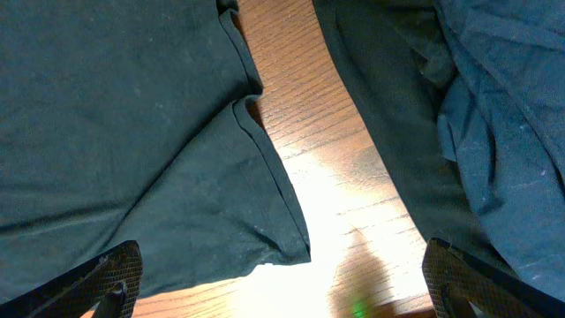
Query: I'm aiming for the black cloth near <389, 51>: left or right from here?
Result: Right.
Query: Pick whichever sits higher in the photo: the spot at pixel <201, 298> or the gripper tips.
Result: The gripper tips.
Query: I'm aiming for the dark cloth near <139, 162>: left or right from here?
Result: Left.
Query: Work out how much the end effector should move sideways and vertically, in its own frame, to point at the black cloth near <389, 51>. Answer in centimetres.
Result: Right by 8.2 centimetres, up by 5.5 centimetres.
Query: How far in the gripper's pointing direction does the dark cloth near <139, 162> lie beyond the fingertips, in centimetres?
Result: 17.3 centimetres.
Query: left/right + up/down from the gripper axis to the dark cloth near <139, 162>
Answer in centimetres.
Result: Left by 13.4 centimetres, down by 4.5 centimetres.
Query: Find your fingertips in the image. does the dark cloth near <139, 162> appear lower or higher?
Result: Higher.
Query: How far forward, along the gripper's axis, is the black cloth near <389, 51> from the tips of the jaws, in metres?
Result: 0.157 metres.
